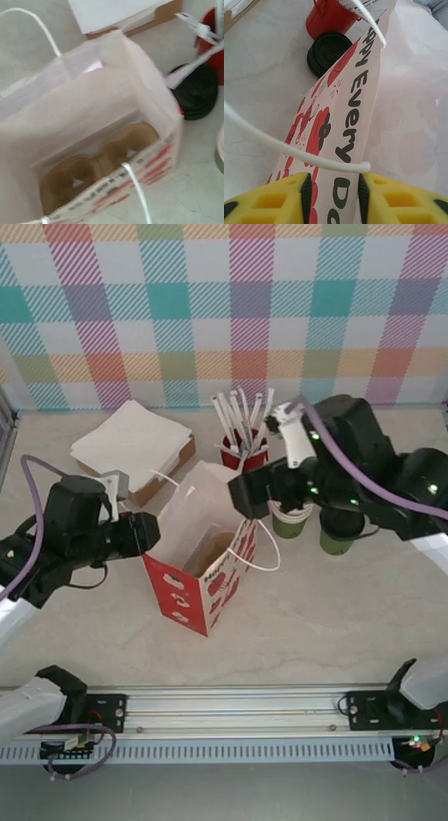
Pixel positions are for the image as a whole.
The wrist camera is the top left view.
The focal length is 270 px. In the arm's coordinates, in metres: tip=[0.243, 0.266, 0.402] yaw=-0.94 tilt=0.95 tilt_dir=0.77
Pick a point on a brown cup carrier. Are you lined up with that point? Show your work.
Brown cup carrier: at (88, 171)
Where the gripper would land if lowered straight down: (142, 218)
Gap right in the image ≈ -0.083 m
Gap up in the image ≈ 0.072 m
Image right, in the arm's axes = (cos(yaw), sin(yaw)) = (cos(-0.94), sin(-0.94)) = (0.590, -0.808)
Image up, in the arm's axes = (-sin(yaw), cos(yaw)) = (0.808, 0.590)
Move = gap right × image right + gap up × image up = -0.083 × (0.590, -0.808) + 0.072 × (0.808, 0.590) = (0.009, 0.110) m
New position = tip + move = (0.243, 0.266) + (0.009, 0.110) = (0.252, 0.376) m
Distance to move = √(0.009² + 0.110²) = 0.110 m
Lined up (within 0.02 m)? 0.110 ≥ 0.02, so no
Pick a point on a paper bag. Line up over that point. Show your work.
Paper bag: at (83, 98)
Where the gripper would land if lowered straight down: (142, 218)
Gap right in the image ≈ -0.063 m
Gap up in the image ≈ 0.148 m
Image right, in the arm's axes = (cos(yaw), sin(yaw)) = (cos(-0.94), sin(-0.94)) = (0.590, -0.808)
Image up, in the arm's axes = (-sin(yaw), cos(yaw)) = (0.808, 0.590)
Move = gap right × image right + gap up × image up = -0.063 × (0.590, -0.808) + 0.148 × (0.808, 0.590) = (0.082, 0.138) m
New position = tip + move = (0.243, 0.266) + (0.082, 0.138) = (0.325, 0.404) m
Distance to move = √(0.082² + 0.138²) = 0.161 m
Lined up before moving (within 0.02 m)? 0.161 ≥ 0.02, so no
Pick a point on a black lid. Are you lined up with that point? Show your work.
Black lid: at (195, 93)
Where the gripper would land if lowered straight down: (142, 218)
Gap right in the image ≈ 0.107 m
Gap up in the image ≈ 0.188 m
Image right, in the arm's axes = (cos(yaw), sin(yaw)) = (cos(-0.94), sin(-0.94)) = (0.590, -0.808)
Image up, in the arm's axes = (-sin(yaw), cos(yaw)) = (0.808, 0.590)
Move = gap right × image right + gap up × image up = 0.107 × (0.590, -0.808) + 0.188 × (0.808, 0.590) = (0.215, 0.024) m
New position = tip + move = (0.243, 0.266) + (0.215, 0.024) = (0.458, 0.290) m
Distance to move = √(0.215² + 0.024²) = 0.216 m
Lined up (within 0.02 m)? 0.216 ≥ 0.02, so no
